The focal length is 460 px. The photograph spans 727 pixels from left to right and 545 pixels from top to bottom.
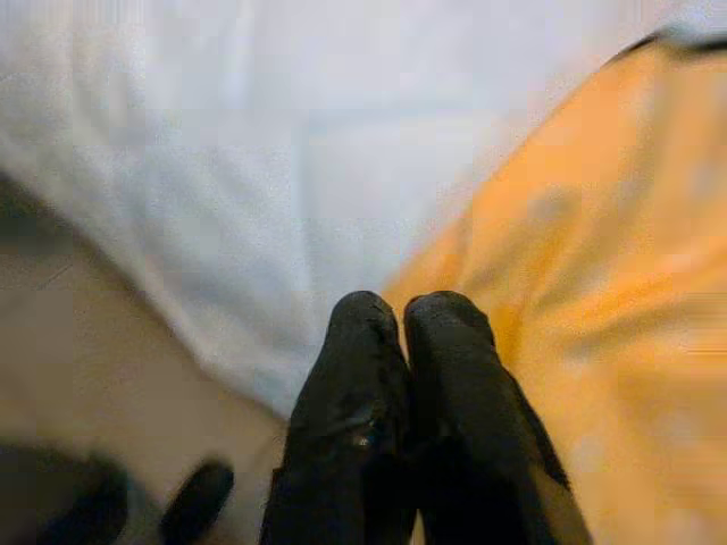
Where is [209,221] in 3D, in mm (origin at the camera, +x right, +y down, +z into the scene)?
(-65, -18, 199)

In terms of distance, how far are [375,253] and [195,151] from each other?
0.091m

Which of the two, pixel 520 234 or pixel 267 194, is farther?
pixel 267 194

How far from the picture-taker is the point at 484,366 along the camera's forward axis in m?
0.068

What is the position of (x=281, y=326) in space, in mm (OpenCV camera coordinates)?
(-34, 27, 198)

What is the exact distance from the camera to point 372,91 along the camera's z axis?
176 millimetres

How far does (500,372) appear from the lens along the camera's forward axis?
0.069 m

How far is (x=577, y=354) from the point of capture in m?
0.120

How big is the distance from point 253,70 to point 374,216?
0.267ft

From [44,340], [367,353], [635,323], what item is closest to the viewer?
[367,353]

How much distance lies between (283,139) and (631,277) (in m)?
0.130

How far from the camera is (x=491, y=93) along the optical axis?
164mm

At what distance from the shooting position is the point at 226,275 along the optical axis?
204 millimetres

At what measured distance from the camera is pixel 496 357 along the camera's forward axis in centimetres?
7.4

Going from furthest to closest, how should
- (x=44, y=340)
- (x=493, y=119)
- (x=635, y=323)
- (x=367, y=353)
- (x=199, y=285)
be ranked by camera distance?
(x=44, y=340), (x=199, y=285), (x=493, y=119), (x=635, y=323), (x=367, y=353)

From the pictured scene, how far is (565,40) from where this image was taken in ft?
0.542

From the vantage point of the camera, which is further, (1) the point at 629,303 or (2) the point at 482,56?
(2) the point at 482,56

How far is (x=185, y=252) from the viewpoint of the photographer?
8.52 inches

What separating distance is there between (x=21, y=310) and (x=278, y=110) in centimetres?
99.5

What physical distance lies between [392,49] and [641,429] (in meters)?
0.152

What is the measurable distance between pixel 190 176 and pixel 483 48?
13.1 cm

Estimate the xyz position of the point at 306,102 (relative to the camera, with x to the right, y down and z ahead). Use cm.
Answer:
(-2.1, -6.4, 18.0)

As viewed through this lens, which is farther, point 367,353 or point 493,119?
point 493,119
